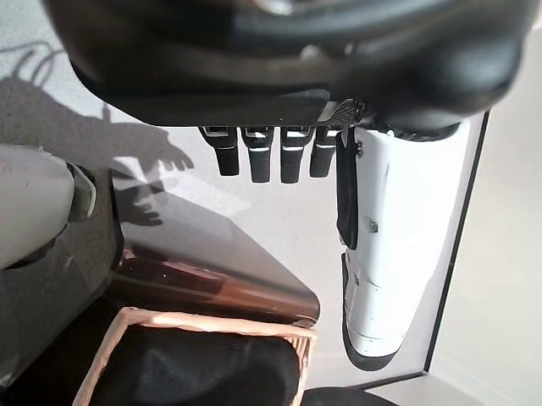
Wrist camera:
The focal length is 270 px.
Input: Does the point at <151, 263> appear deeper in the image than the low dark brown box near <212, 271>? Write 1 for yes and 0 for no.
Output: 0
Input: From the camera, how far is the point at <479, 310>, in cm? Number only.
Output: 159.0
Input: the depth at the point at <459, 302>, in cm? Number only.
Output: 169.8
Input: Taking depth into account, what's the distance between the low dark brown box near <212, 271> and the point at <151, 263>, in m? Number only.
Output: 0.065
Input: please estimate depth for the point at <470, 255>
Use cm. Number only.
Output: 171.5
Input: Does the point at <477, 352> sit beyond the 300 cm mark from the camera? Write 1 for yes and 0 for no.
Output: 0
